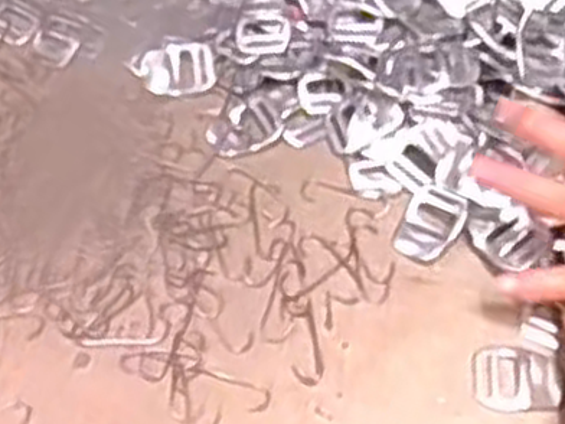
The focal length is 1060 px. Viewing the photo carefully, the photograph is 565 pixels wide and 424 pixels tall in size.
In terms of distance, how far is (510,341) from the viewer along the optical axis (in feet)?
1.644

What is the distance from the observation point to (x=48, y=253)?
1.677ft

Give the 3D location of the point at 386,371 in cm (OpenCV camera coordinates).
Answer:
(4.7, 7.2, 49.0)

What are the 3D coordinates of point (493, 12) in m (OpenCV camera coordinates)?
(0.108, -0.102, 0.551)

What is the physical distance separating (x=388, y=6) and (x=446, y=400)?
20.9 cm

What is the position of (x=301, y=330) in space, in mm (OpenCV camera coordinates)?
(9, 55, 498)

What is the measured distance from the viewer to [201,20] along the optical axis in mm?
588

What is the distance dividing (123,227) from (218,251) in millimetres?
49

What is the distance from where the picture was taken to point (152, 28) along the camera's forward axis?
586 millimetres

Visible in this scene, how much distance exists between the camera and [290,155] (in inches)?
21.63

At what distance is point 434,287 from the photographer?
51.4cm

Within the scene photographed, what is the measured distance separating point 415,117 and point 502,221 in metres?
0.067

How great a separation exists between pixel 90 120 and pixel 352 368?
0.189m

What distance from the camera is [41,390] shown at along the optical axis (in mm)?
473

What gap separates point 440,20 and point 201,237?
0.171 meters

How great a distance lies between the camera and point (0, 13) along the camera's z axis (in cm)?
59.0

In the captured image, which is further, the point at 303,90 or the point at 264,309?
the point at 303,90

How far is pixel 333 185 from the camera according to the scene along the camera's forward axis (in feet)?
1.779

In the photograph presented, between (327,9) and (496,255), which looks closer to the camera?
(496,255)

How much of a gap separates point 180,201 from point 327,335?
101 mm

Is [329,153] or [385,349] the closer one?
[385,349]
